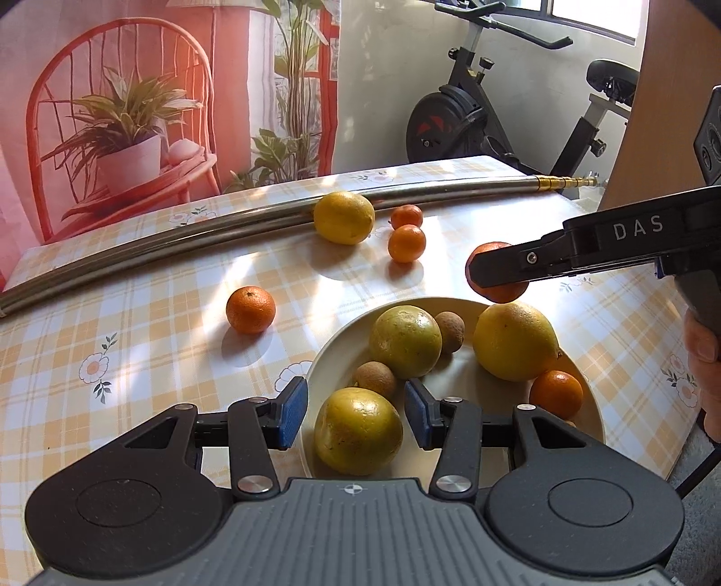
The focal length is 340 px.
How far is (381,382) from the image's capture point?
0.194m

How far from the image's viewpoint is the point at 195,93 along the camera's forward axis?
536mm

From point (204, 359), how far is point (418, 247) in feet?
0.699

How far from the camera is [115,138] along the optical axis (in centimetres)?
42.9

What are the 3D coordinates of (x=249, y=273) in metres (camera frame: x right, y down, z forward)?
(-0.097, -0.030, 0.305)

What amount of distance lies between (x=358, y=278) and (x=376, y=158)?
140.7cm

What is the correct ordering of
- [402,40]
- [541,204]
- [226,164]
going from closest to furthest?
1. [541,204]
2. [226,164]
3. [402,40]

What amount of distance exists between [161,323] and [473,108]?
4.044 feet

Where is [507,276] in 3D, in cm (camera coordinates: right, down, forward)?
(7.5, -1.5, 15.3)

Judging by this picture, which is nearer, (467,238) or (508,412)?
(508,412)

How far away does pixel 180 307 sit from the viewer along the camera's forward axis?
0.268 m

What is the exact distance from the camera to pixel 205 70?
0.521 meters

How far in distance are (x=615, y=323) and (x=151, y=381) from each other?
1.419 ft

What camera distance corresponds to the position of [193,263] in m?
0.314

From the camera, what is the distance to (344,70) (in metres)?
1.183

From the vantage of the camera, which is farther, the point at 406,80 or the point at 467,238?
the point at 406,80

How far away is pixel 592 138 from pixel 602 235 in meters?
0.934

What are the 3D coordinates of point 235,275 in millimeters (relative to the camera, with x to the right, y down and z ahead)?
(-111, -29, 304)

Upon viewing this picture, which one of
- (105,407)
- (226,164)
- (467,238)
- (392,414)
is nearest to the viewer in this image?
(392,414)

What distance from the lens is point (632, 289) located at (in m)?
0.326

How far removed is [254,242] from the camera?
343mm

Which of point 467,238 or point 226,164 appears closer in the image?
point 467,238

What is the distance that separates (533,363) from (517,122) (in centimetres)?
138.8
